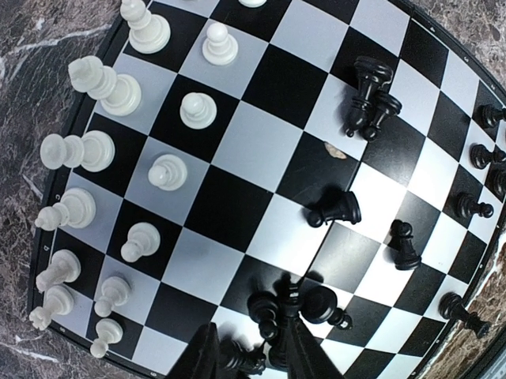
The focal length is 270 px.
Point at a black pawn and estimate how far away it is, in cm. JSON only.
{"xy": [345, 209], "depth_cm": 11.3}
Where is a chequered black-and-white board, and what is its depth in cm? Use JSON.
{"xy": [234, 229], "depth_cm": 12.4}
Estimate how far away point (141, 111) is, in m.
0.11
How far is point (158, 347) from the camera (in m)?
0.13
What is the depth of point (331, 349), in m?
0.14
